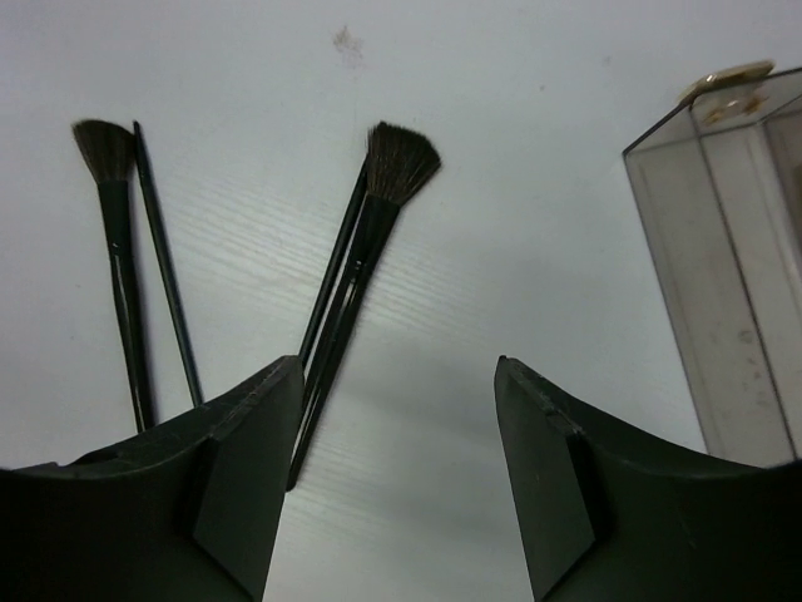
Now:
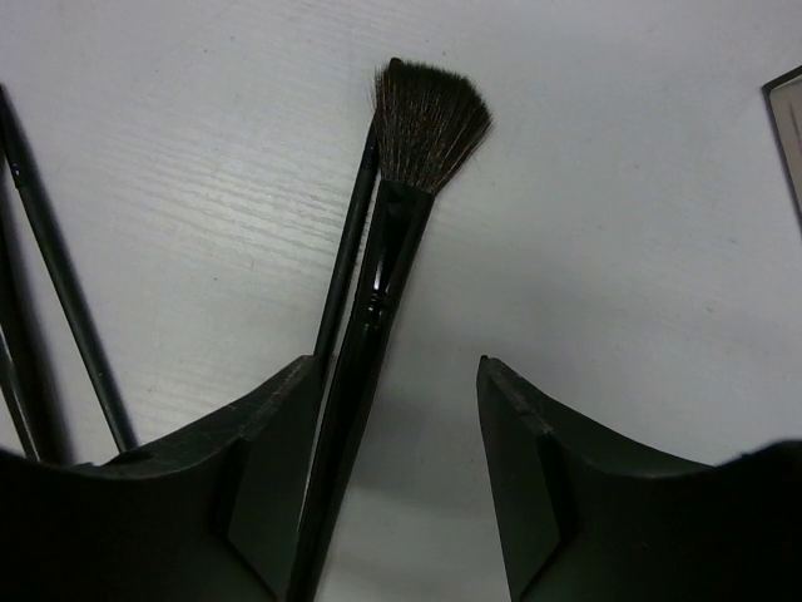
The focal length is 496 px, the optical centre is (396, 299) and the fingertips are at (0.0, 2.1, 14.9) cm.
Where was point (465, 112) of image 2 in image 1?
[422, 156]
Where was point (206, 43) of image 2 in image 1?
[265, 106]
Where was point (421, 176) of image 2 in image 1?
[392, 193]
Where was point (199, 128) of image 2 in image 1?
[257, 157]
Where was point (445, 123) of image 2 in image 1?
[408, 161]
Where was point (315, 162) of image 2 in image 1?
[327, 183]
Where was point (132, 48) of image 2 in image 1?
[220, 106]
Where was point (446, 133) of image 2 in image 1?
[409, 168]
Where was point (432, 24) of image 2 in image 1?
[407, 102]
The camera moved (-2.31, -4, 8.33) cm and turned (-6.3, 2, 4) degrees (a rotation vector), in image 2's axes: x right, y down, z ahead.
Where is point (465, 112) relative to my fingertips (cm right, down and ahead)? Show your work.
Same point in image 1: (422, 156)
Lens distortion: small
With the camera's turn undone = (422, 156) rotated by (6.3, -2, -4) degrees = (393, 94)
Parallax in x = 393 - 465 = -72 px
Pixels from centre = 393 - 396 = -3 px
Depth = (focal length × move right - pixels from centre × move ahead) / parallax = (496 × (-2.31) - (-3) × 8.33) / (-72) = (-1145.76 - (-24.99)) / (-72) = -1120.77 / (-72) = 15.6 cm
Right of the camera = (x - centre x) × depth / focal length = (465 - 396) × 15.6 / 496 = 2.2 cm
Down from the camera = (y - centre y) × depth / focal length = (112 - 299) × 15.6 / 496 = -5.9 cm
Offset = (right, down, depth) - fingertips = (2.2, -5.9, 15.6) - (0.0, 2.1, 14.9) = (2.2, -8.0, 0.7) cm
Between the fingers? no
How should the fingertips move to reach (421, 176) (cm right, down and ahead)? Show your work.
Same point in image 1: (392, 193)
Lens distortion: small
With the camera's turn undone = (392, 193) rotated by (6.3, -2, -4) degrees = (365, 135)
Parallax in x = 365 - 421 = -56 px
Pixels from centre = 365 - 396 = -31 px
Depth = (focal length × move right - pixels from centre × move ahead) / parallax = (496 × (-2.31) - (-31) × 8.33) / (-56) = (-1145.76 - (-258.23)) / (-56) = -887.53 / (-56) = 15.8 cm
Right of the camera = (x - centre x) × depth / focal length = (421 - 396) × 15.8 / 496 = 0.8 cm
Down from the camera = (y - centre y) × depth / focal length = (176 - 299) × 15.8 / 496 = -3.9 cm
Offset = (right, down, depth) - fingertips = (0.8, -3.9, 15.8) - (0.0, 2.1, 14.9) = (0.8, -6.0, 0.9) cm
Between the fingers? no
